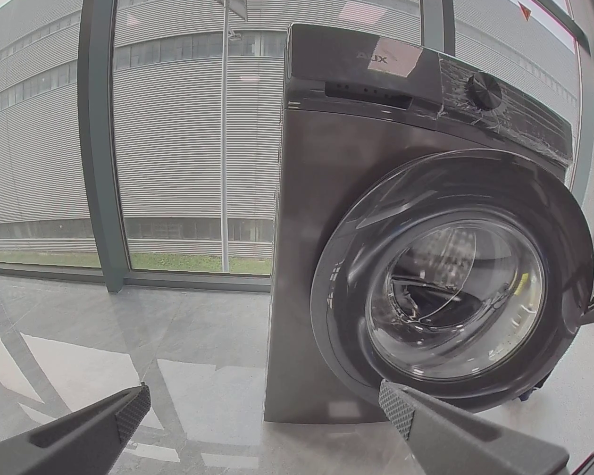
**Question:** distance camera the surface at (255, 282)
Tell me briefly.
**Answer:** Close to 1176 millimetres.

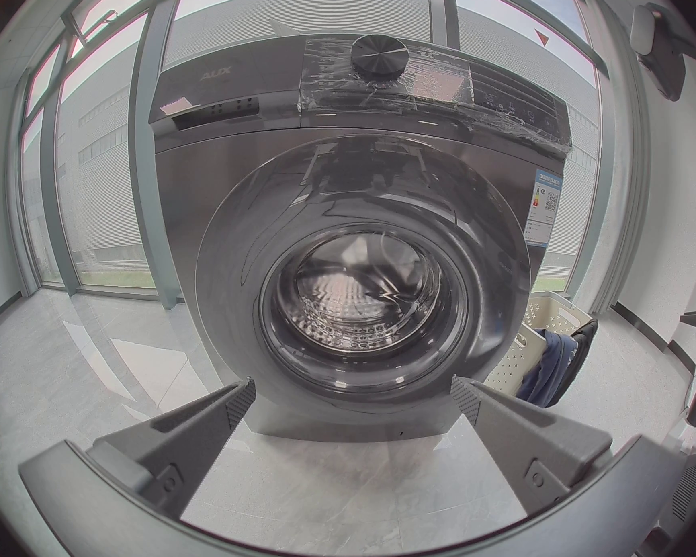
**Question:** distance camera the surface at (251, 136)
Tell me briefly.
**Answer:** Close to 190 millimetres.

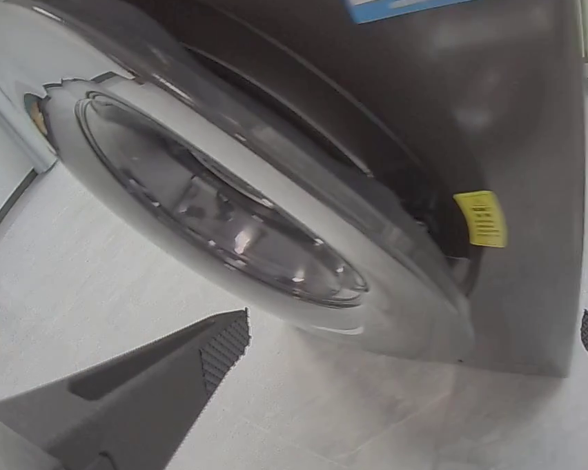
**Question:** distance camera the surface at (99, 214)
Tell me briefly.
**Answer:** Close to 1842 millimetres.

